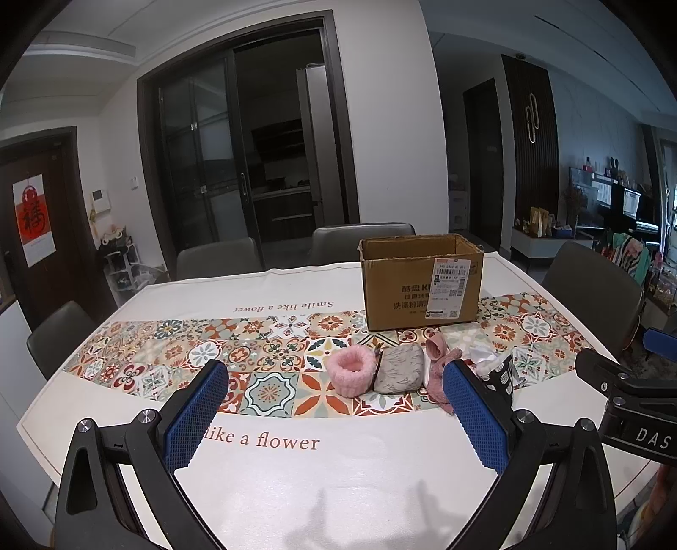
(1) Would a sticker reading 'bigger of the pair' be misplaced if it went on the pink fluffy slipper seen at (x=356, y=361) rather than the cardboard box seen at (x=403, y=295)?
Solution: yes
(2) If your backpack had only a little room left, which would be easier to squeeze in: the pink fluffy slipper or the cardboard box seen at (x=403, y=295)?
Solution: the pink fluffy slipper
